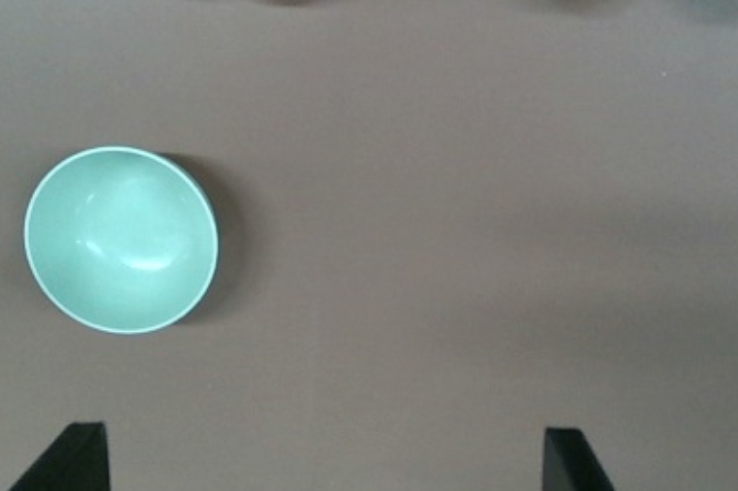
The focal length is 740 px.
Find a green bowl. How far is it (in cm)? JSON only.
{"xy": [119, 228], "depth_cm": 56.3}
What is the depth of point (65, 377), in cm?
59.1
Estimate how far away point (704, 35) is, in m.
0.533
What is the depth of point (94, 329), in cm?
58.3
